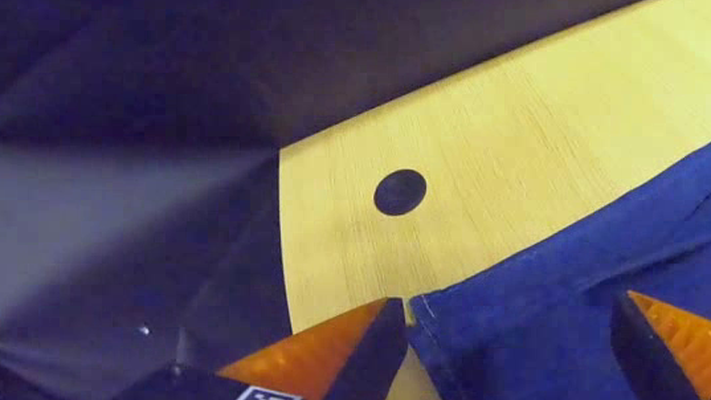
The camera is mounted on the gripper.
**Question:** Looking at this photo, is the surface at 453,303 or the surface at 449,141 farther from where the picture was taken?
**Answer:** That's the surface at 449,141.

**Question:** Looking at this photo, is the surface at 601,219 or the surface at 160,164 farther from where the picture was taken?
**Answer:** That's the surface at 160,164.

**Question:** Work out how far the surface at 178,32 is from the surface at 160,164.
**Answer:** The distance is about 18.9 cm.

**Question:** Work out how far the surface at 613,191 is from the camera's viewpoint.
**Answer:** The camera is 29.7 cm from the surface at 613,191.

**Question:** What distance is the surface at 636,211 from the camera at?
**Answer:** The depth is 27.4 cm.

